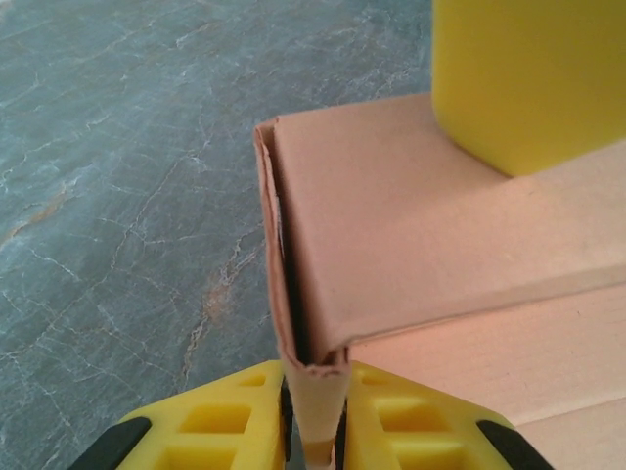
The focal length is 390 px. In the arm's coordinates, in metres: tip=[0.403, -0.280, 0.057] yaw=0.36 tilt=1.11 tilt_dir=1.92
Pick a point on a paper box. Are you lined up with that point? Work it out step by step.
Paper box: at (394, 232)
Where the gripper would land if lowered straight down: (313, 378)
Gap right in the image ≈ 0.014 m
Gap up in the image ≈ 0.013 m
Image right, in the arm's axes = (cos(yaw), sin(yaw)) = (cos(0.36), sin(0.36)) = (0.936, 0.352)
Image up, in the arm's axes = (-sin(yaw), cos(yaw)) = (-0.352, 0.936)
Move = gap right * image right + gap up * image up = 0.014 * (0.936, 0.352) + 0.013 * (-0.352, 0.936) = (0.009, 0.017) m
Target = tip + move = (0.403, -0.280) + (0.009, 0.017) = (0.412, -0.263) m
Distance to move = sqrt(0.009^2 + 0.017^2) = 0.019 m
Lined up (within 0.02 m)? 0.019 < 0.02, so yes
